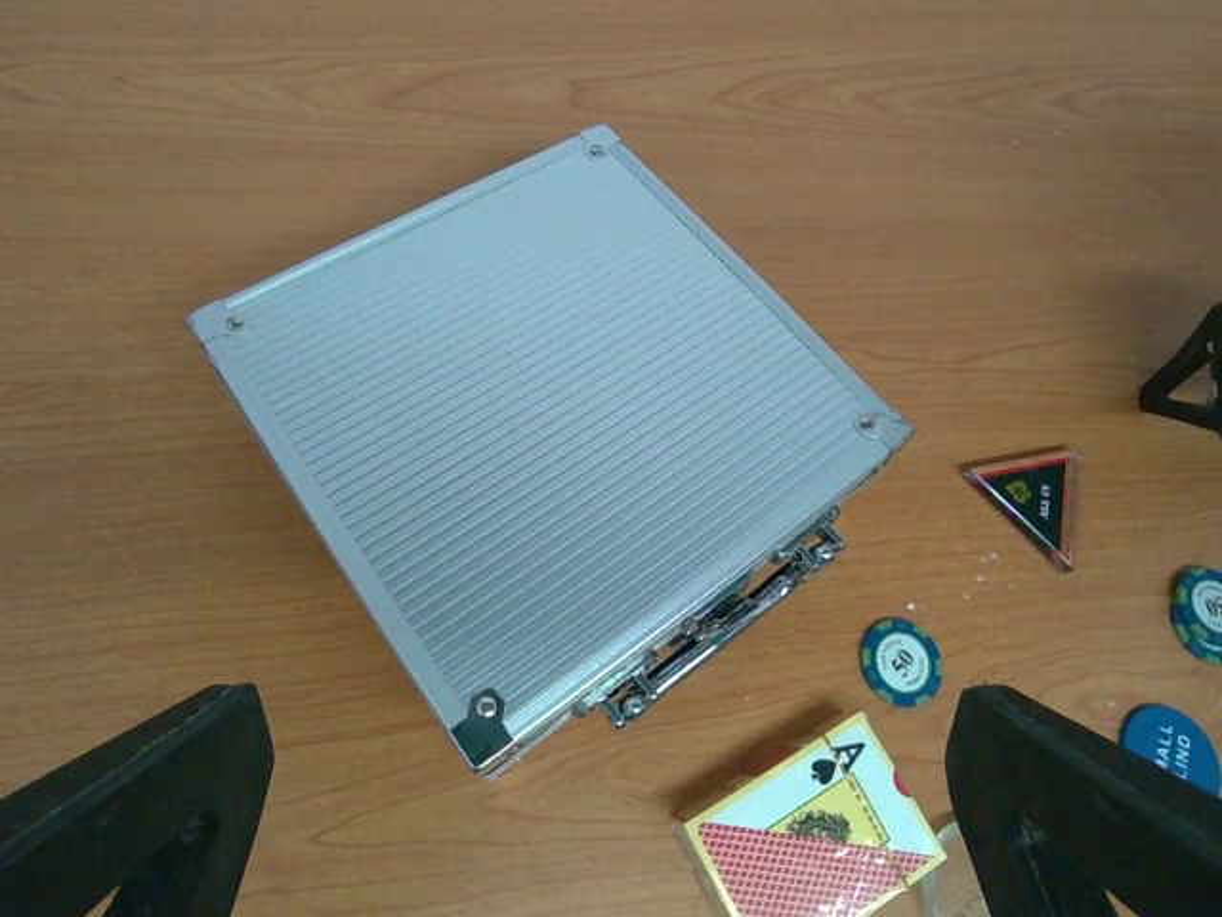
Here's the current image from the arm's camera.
From the image, the width of the silver case is estimated at 0.201 meters.
